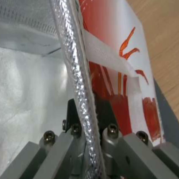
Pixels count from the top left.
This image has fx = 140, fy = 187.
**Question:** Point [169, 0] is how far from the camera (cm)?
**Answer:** 45.5 centimeters

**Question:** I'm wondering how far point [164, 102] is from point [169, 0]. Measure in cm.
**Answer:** 26.1 centimeters

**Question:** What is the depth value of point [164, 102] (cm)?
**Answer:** 35.4 centimeters

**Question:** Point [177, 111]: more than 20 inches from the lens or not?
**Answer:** no

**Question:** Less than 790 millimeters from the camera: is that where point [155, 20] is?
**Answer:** yes

